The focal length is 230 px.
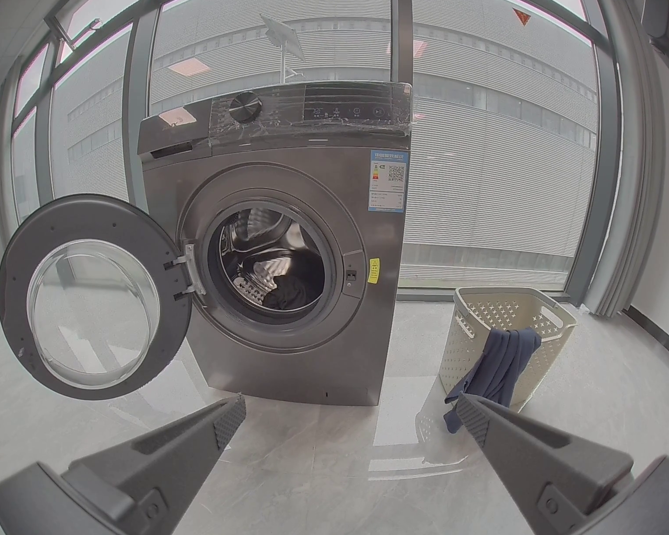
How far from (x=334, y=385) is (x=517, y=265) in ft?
4.739

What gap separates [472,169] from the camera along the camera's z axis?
1077 millimetres

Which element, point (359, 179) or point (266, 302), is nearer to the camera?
point (359, 179)

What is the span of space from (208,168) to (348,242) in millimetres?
327

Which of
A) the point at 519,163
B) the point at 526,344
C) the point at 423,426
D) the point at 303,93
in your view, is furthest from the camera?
the point at 519,163

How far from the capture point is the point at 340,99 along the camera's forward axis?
34.5 centimetres

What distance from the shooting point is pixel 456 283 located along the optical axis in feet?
4.381

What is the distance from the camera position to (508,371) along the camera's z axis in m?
0.439

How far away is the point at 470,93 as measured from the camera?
919mm

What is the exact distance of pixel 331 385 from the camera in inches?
24.12

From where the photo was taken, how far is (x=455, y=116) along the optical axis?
0.981m

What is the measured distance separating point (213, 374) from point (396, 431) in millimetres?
615

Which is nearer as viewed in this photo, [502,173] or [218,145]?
[218,145]

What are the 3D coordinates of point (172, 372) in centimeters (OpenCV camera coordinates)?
(-66.2, 41.3, 75.0)

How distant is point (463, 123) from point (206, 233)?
1.299 meters

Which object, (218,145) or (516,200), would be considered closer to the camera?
(218,145)

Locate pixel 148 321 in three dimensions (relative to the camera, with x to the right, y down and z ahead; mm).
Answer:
(-385, 104, 383)

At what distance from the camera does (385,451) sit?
1.664 ft

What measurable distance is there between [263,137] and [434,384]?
89.9cm

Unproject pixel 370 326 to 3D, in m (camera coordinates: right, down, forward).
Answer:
(0.083, 0.139, 0.517)

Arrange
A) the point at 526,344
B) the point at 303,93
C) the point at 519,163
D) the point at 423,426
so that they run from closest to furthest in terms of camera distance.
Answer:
the point at 303,93, the point at 526,344, the point at 423,426, the point at 519,163

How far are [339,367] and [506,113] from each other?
1.528m

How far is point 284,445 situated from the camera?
0.530 meters
